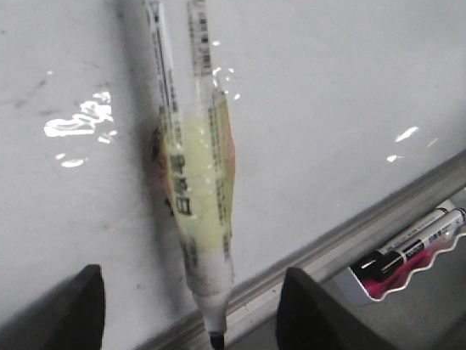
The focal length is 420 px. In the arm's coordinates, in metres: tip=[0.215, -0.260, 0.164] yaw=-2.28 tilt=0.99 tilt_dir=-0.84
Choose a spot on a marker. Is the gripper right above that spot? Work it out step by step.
Marker: pixel (199, 202)
Where the gripper would land: (169, 332)
Gap right in the picture ≈ -0.001 m
Gap up in the picture ≈ 0.024 m
Picture right, in the arm's axes = (cos(yaw), sin(yaw)) = (cos(-2.28), sin(-2.28)) = (-0.651, -0.759)
Picture up, in the arm's axes = (-sin(yaw), cos(yaw)) = (0.759, -0.651)
Move = gap right · picture right + gap up · picture up = -0.001 · (-0.651, -0.759) + 0.024 · (0.759, -0.651) = (0.019, -0.015) m
New position = tip + move = (0.215, -0.260) + (0.019, -0.015) = (0.234, -0.275) m
Distance to move = √(0.019² + (-0.015)²) = 0.024 m
Lined up (within 0.02 m)? 0.024 ≥ 0.02, so no
